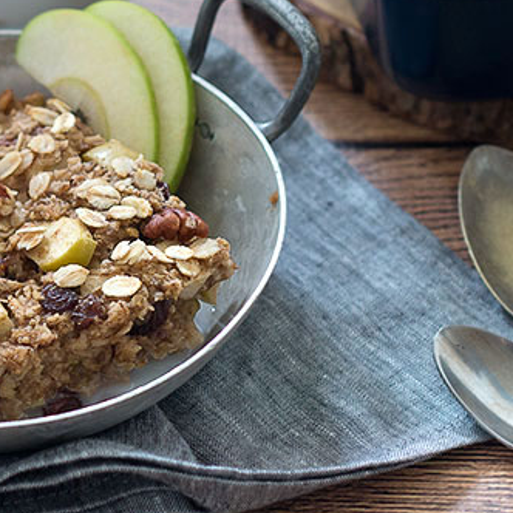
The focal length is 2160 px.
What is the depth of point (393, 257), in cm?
63.5
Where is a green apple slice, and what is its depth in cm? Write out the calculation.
Position in the image: (161, 78)
Edges: (127, 0), (180, 181)
Size in the image = √((180 - 127)² + (181 - 0)²) = 189 px
Actual size ≈ 5.4 cm
Distance = focal length × actual size / size in the image = 2160 × 5.4 / 189 = 61.7 cm
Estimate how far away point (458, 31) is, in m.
0.627
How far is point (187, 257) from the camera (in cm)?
56.9
